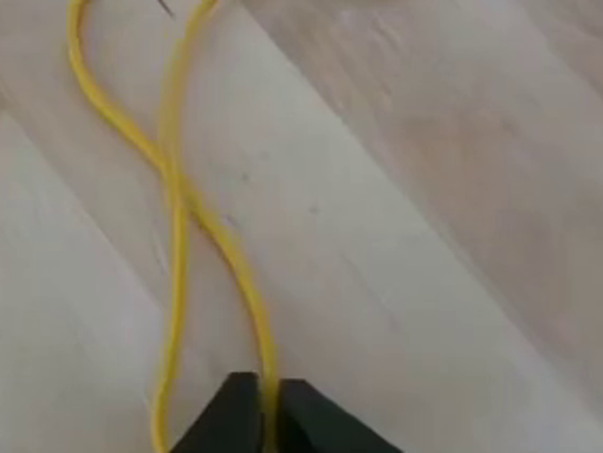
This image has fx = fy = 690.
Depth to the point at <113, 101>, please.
0.120 meters
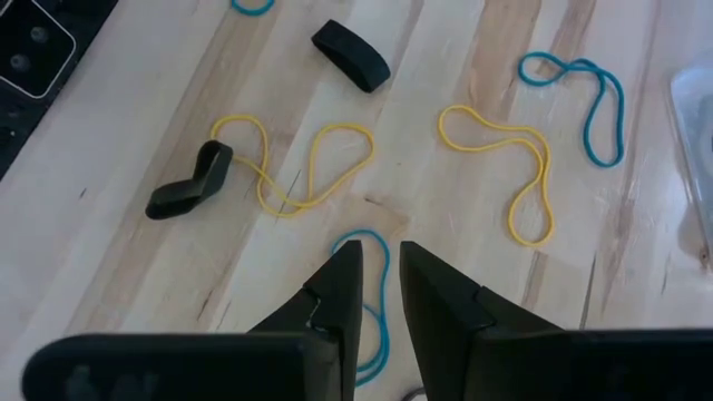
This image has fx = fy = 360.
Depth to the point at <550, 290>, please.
0.240 meters
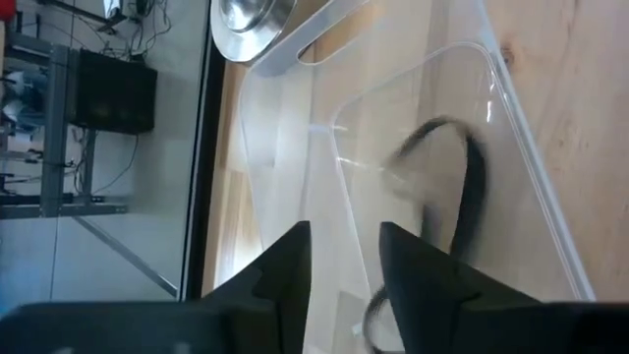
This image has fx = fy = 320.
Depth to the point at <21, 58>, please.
2.121 meters
